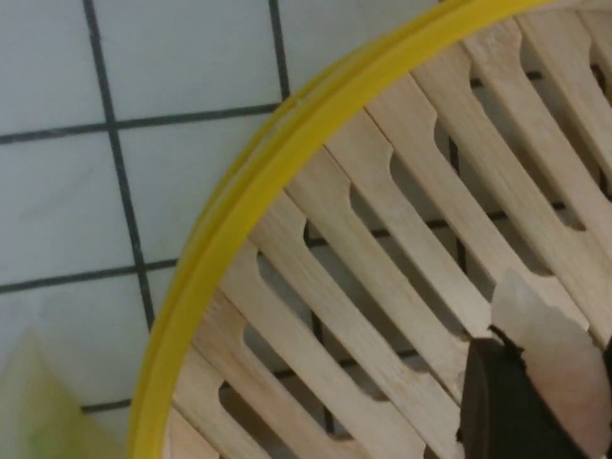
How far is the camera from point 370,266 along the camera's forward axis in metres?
0.148

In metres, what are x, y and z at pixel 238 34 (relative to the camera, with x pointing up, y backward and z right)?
(0.054, -0.161, -0.019)

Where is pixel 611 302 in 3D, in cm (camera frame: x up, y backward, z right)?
(-2.1, -16.1, 8.7)

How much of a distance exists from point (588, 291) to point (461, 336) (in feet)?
0.125

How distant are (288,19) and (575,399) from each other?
0.120 metres

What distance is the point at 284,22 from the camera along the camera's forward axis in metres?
0.162

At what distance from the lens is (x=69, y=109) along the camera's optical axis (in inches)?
6.27

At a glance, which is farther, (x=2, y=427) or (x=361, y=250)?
(x=2, y=427)

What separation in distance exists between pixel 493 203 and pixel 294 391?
0.076 metres

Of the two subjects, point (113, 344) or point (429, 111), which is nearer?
point (429, 111)

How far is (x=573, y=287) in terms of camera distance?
15.7cm

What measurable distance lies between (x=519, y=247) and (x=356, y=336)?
0.053 metres

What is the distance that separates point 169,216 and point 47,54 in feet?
0.173

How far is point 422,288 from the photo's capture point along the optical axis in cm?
15.9

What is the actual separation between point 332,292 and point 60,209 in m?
0.079

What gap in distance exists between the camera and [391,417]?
0.157m

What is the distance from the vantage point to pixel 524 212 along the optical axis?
0.153 meters

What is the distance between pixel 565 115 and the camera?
0.156 m

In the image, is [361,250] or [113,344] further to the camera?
[113,344]

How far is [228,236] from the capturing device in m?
0.109

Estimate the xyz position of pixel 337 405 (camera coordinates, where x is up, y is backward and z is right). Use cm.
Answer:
(-4.8, -15.6, 0.9)
